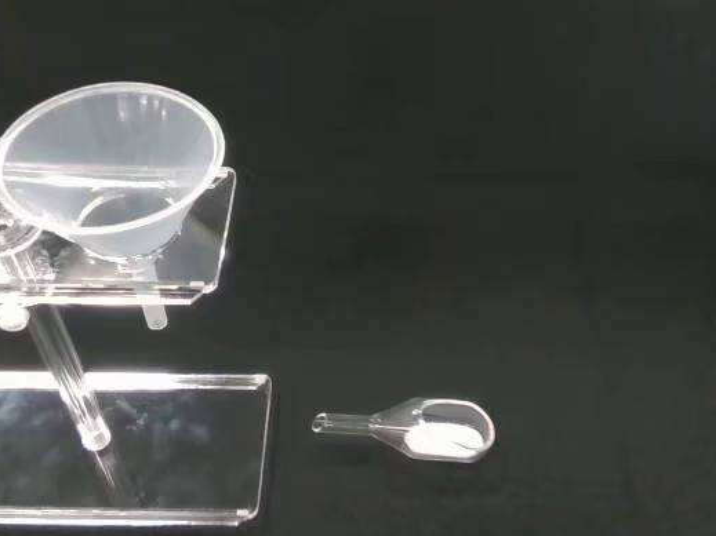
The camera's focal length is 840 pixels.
Who's farther from the camera here, the spot at <698, 284> or the spot at <385, 533>?
the spot at <698, 284>

How far do you reckon the spot at <385, 533> is from the spot at <664, 273> (cm)? Roughly is fine.
roughly 28 cm

So which is further, the spot at <370, 295> or the spot at <461, 29>?
the spot at <461, 29>

How far does the spot at <195, 15> sit from the spot at <370, 295> (cm)? Roughly is fine.
roughly 40 cm

Is the spot at <195, 15> further back in the scene than the spot at <513, 444>? True or false?
true

